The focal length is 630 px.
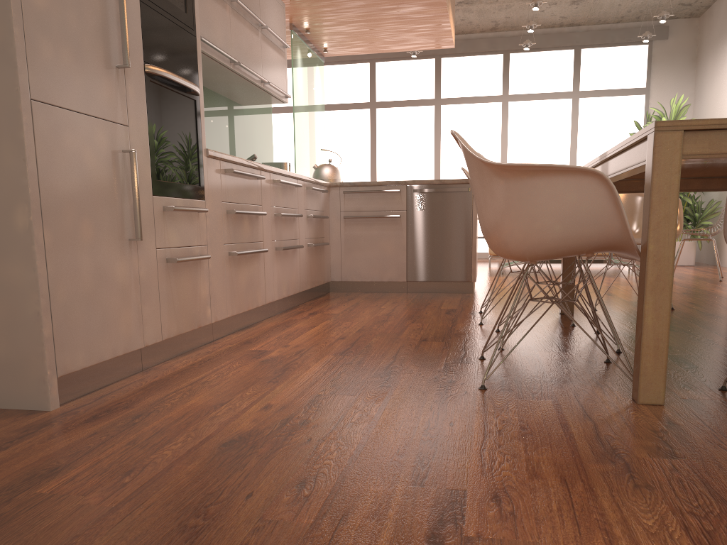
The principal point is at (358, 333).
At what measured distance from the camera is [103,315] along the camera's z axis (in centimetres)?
212

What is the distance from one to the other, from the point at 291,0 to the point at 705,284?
453 cm

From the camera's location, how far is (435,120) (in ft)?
32.0

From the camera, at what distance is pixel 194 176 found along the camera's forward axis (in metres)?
2.77

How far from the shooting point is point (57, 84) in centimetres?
187

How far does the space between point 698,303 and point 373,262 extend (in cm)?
239

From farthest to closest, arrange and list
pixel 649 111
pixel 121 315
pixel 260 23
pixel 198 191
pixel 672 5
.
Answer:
1. pixel 649 111
2. pixel 672 5
3. pixel 260 23
4. pixel 198 191
5. pixel 121 315

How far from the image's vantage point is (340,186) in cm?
509

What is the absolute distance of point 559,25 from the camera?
29.9 ft

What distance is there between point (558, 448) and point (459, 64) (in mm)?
9225

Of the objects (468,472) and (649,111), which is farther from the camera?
(649,111)

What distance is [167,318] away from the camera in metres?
2.55

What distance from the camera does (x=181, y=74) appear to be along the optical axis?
8.63 ft

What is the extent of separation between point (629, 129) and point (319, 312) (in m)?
7.33

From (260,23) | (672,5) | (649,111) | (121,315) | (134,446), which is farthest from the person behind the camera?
(649,111)

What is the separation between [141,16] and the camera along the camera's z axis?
91.4 inches

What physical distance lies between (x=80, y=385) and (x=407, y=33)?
609 centimetres

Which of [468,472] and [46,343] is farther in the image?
[46,343]

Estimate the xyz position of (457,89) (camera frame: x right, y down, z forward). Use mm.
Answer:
(1517, -3752, 9621)

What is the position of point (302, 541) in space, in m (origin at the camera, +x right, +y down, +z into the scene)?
(-0.10, 0.36, 1.08)

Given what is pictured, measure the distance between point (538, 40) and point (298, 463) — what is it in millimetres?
9499

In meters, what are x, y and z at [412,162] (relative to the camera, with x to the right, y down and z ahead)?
(0.85, -2.72, 9.94)

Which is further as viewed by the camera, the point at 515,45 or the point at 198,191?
the point at 515,45
